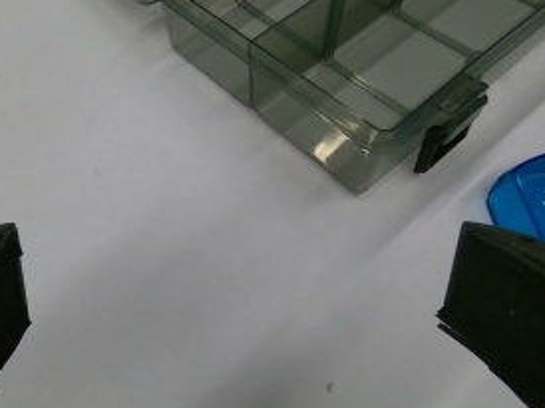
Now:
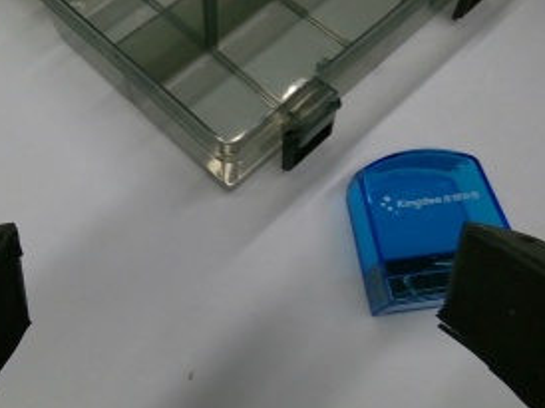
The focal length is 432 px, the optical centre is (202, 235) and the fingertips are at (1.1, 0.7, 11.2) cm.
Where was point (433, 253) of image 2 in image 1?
out of view
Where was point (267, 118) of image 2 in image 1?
[414, 110]
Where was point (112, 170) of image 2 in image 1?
[228, 171]
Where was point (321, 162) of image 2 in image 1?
[453, 166]
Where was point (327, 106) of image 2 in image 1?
[475, 101]
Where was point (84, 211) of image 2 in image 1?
[199, 213]
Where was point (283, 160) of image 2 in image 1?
[418, 161]
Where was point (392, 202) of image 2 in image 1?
out of view
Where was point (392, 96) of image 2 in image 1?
[525, 102]
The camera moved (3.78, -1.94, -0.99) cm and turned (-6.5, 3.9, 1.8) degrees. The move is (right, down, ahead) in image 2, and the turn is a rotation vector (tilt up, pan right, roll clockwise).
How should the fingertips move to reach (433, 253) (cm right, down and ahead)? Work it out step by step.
In image 1: out of view, so can't triangulate
Depth by eye ~ 15.0 cm
Right of the camera = (x - centre x) * depth / focal length = (433 - 202) * 15.0 / 432 = 8.0 cm
Down from the camera = (y - centre y) * depth / focal length = (253 - 235) * 15.0 / 432 = 0.6 cm
From the fingertips = (right, down, depth) - fingertips = (8.0, 0.6, 15.0) - (1.1, 0.7, 11.2) = (6.9, -0.1, 3.8) cm
Would the fingertips close on that exact spot? no
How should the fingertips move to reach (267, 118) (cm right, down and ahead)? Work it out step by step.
In image 1: (414, 110)
Lens distortion: small
With the camera's turn undone = (414, 110) rotated by (6.5, -3.9, -1.8) degrees = (382, 53)
Parallax in x = 382 - 267 = 115 px
Pixels from centre = 382 - 202 = 180 px
Depth = (focal length * move right - pixels from centre * move ahead) / parallax = (432 * 3.78 - 180 * (-0.99)) / 115 = (1632.96 - (-178.2)) / 115 = 1811.16 / 115 = 15.7 cm
Right of the camera = (x - centre x) * depth / focal length = (267 - 202) * 15.7 / 432 = 2.4 cm
Down from the camera = (y - centre y) * depth / focal length = (118 - 235) * 15.7 / 432 = -4.3 cm
From the fingertips = (right, down, depth) - fingertips = (2.4, -4.3, 15.7) - (1.1, 0.7, 11.2) = (1.3, -5.0, 4.5) cm
Would the fingertips close on that exact spot? no
